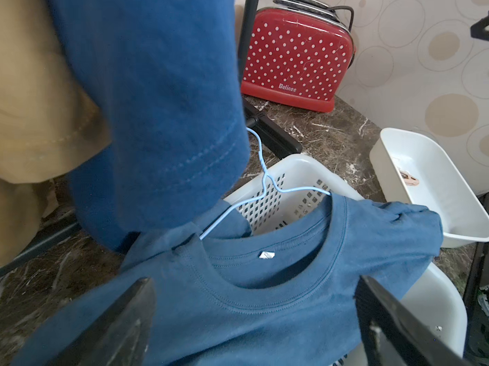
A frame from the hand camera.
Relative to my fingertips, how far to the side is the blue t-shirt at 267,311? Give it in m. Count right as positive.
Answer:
+0.011
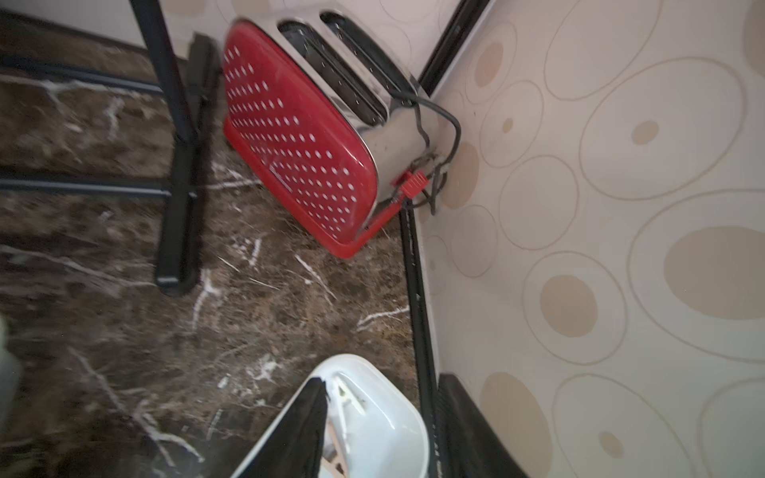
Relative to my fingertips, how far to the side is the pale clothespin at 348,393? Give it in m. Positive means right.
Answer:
-0.045
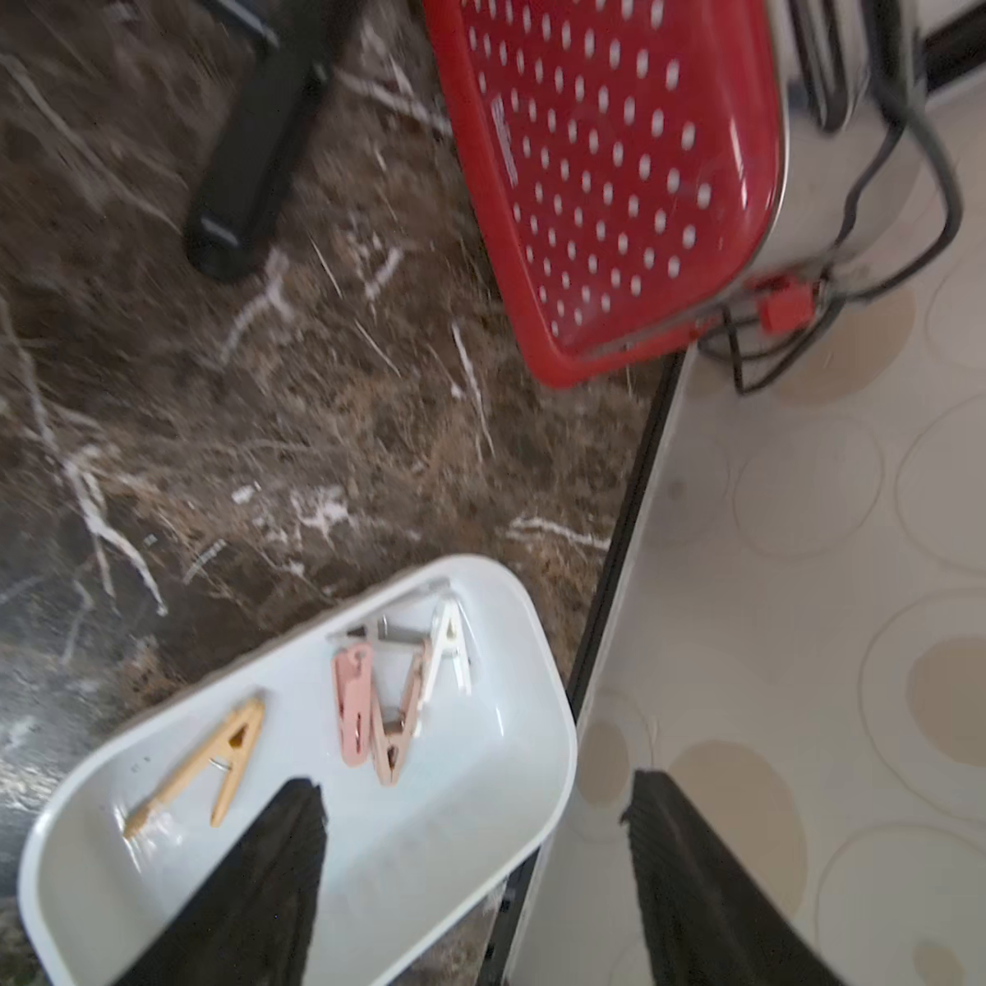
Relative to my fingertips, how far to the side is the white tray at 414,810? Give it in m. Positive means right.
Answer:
-0.040
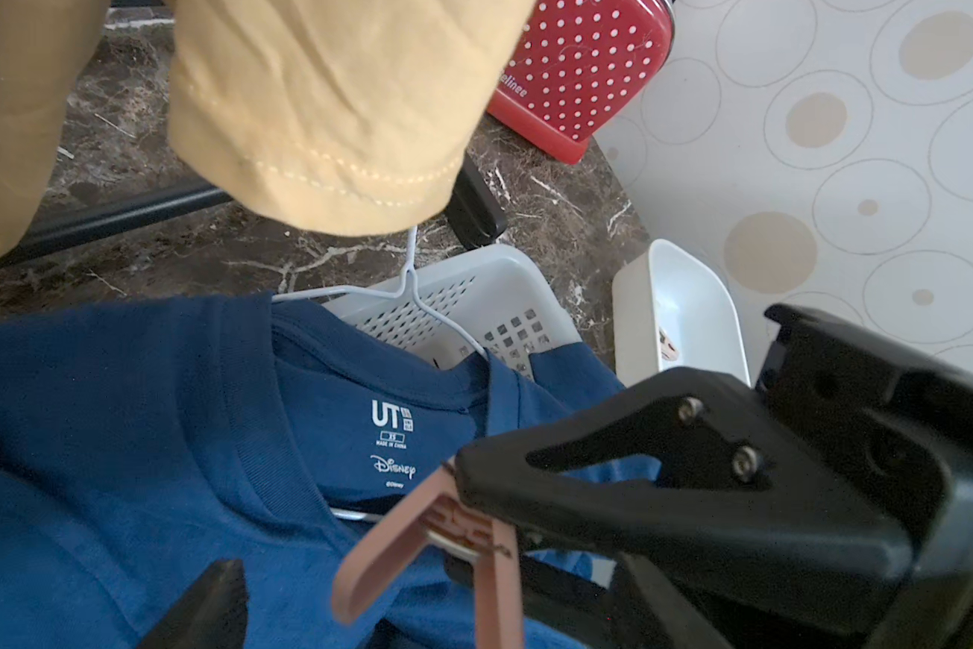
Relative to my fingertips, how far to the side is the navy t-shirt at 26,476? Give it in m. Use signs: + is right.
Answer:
-0.133
